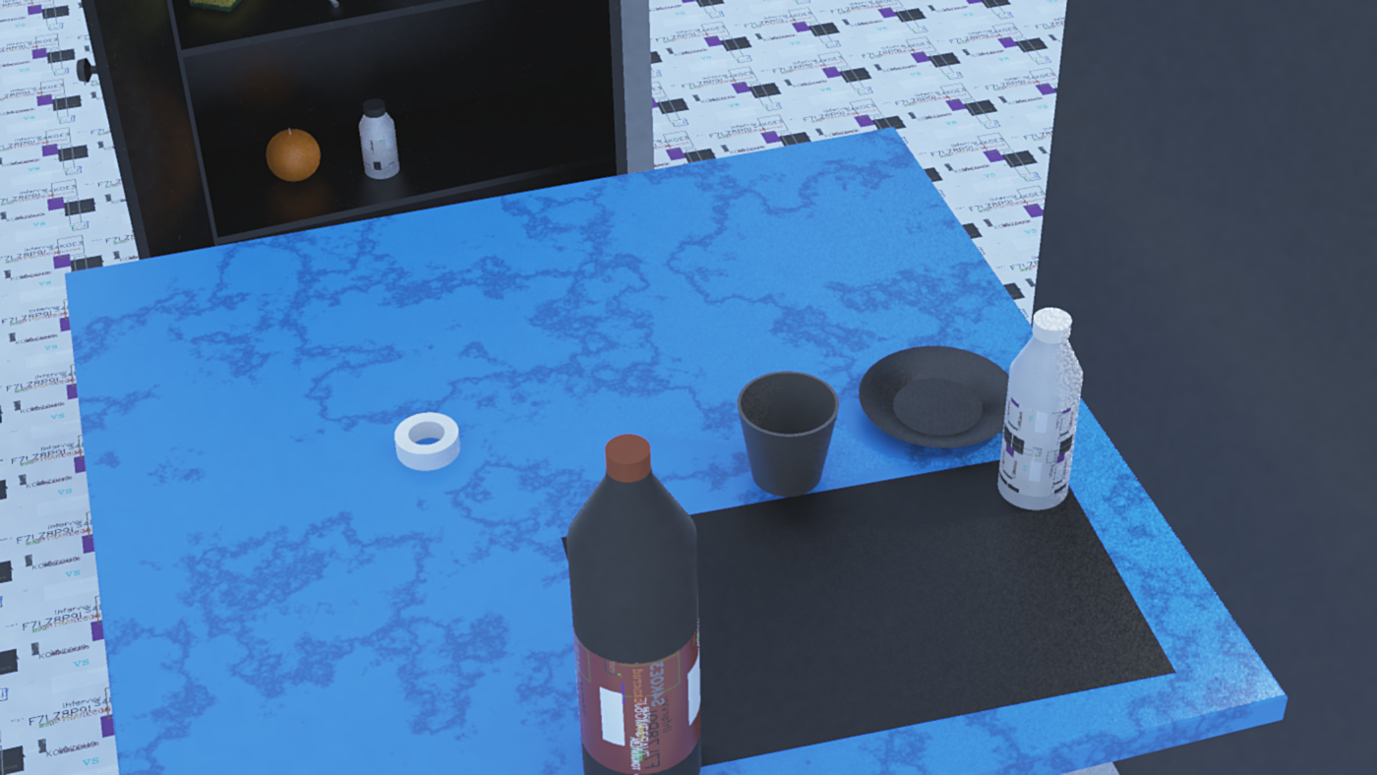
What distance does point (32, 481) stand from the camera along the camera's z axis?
2927 millimetres

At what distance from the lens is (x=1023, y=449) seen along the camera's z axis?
68.33 inches

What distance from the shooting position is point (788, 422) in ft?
5.96

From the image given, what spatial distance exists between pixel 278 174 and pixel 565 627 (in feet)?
4.67

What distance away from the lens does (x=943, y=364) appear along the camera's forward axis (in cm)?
190.8

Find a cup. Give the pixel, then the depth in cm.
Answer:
(790, 414), 181.3 cm

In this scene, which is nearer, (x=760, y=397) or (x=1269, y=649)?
(x=760, y=397)

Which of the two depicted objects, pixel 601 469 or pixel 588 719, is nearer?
pixel 588 719

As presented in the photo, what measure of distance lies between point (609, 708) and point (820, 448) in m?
0.38

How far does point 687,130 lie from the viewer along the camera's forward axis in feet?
11.80

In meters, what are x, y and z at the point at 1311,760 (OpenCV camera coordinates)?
(0.595, 0.356, 2.009)

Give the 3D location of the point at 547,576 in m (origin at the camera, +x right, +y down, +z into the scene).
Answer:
(-0.115, 0.155, 1.721)

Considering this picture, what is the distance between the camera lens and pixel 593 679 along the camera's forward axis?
1.46 meters

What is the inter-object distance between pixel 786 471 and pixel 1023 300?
1523 mm

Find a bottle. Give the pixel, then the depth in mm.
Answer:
[1041, 415], 1706 mm

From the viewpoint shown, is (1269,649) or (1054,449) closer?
(1054,449)

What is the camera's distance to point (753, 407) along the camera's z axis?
5.887ft

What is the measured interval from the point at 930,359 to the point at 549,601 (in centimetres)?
44.2

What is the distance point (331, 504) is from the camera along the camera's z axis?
1793 millimetres
